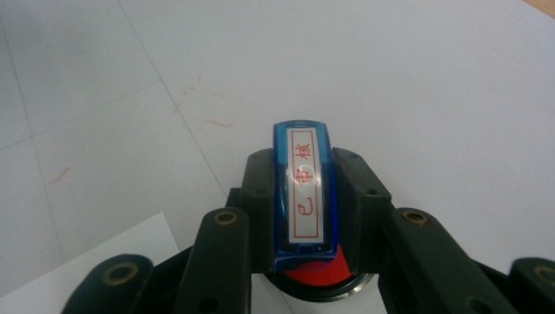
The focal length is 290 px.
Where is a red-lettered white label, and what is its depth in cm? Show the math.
Pixel: (303, 156)
Opposite edges: (304, 128), (306, 242)
Span in pixels = √((306 - 304)² + (242 - 128)²) = 114 px
True span ≈ 3.7 cm
Depth = focal length × true span / span in pixels = 290 × 3.7 / 114 = 9.4 cm
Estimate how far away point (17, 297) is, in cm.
14.3
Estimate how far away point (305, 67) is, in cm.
21.2
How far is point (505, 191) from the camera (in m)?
0.164
